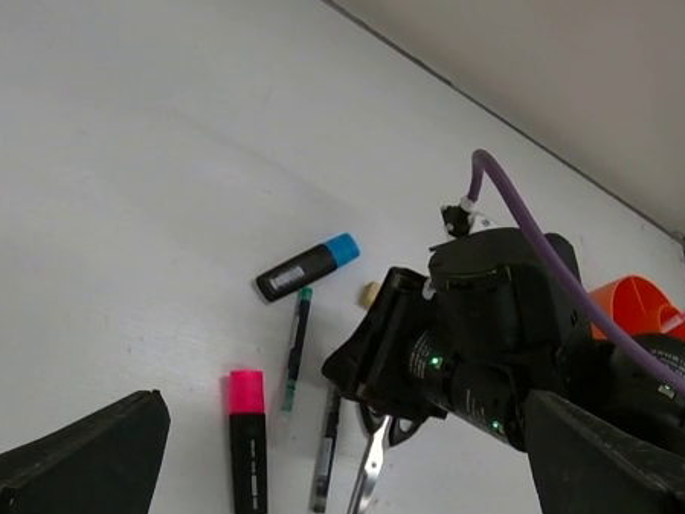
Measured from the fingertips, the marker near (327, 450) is 13 inches away.
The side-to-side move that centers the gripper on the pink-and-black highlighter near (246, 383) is 3 inches left.
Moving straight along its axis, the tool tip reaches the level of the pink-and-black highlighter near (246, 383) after 7 inches.
